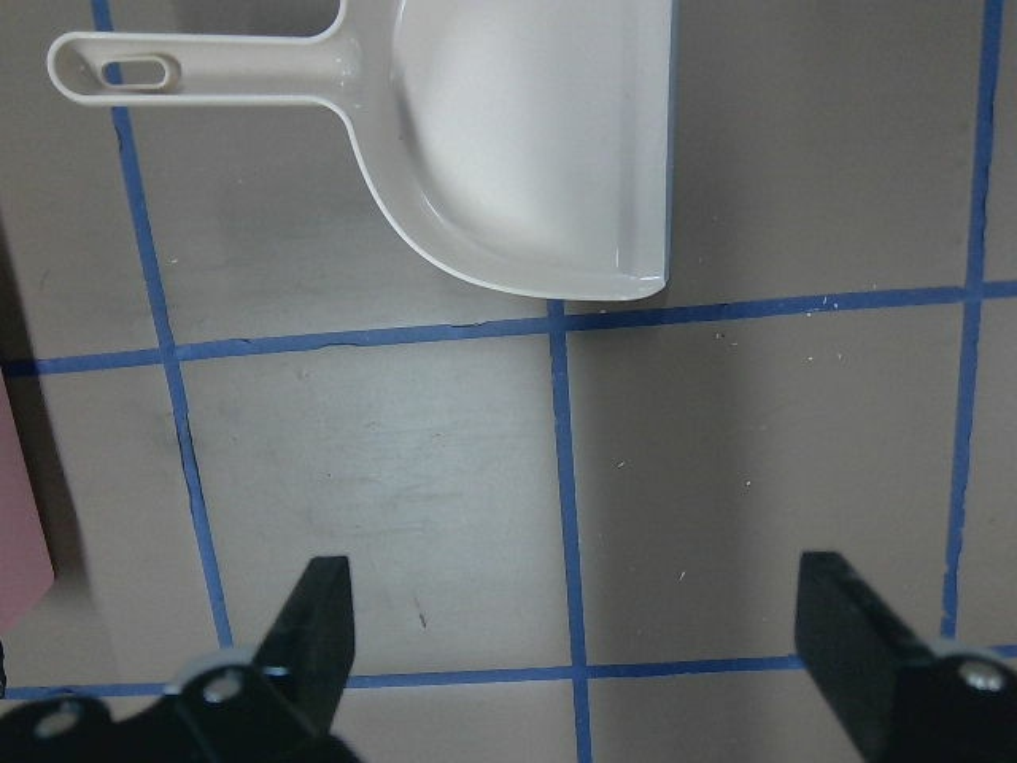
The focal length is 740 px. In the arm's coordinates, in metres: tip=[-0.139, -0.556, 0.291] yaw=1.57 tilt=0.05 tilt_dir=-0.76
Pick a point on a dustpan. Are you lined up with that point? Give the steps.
Dustpan: pixel (510, 123)
Where the gripper would land: (567, 328)
Offset right in the image ≈ -0.031 m
Offset up in the image ≈ 0.115 m
Image right, in the arm's axes = (cos(yaw), sin(yaw)) = (cos(1.57), sin(1.57)) = (0.001, 1.000)
Image up, in the arm's axes = (-sin(yaw), cos(yaw)) = (-1.000, 0.001)
Move = offset right × image right + offset up × image up = -0.031 × (0.001, 1.000) + 0.115 × (-1.000, 0.001) = (-0.115, -0.031) m
New position = tip + move = (-0.139, -0.556) + (-0.115, -0.031) = (-0.254, -0.587) m
Length of the move = √((-0.115)² + (-0.031)²) = 0.119 m
Lined up (within 0.02 m)? 0.119 ≥ 0.02, so no
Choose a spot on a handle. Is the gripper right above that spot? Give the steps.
Handle: pixel (97, 67)
Where the gripper would land: (567, 328)
Offset right in the image ≈ -0.214 m
Offset up in the image ≈ 0.138 m
Image right, in the arm's axes = (cos(yaw), sin(yaw)) = (cos(1.57), sin(1.57)) = (0.001, 1.000)
Image up, in the arm's axes = (-sin(yaw), cos(yaw)) = (-1.000, 0.001)
Move = offset right × image right + offset up × image up = -0.214 × (0.001, 1.000) + 0.138 × (-1.000, 0.001) = (-0.138, -0.214) m
New position = tip + move = (-0.139, -0.556) + (-0.138, -0.214) = (-0.277, -0.770) m
Length of the move = √((-0.138)² + (-0.214)²) = 0.255 m
Lined up (within 0.02 m)? 0.255 ≥ 0.02, so no
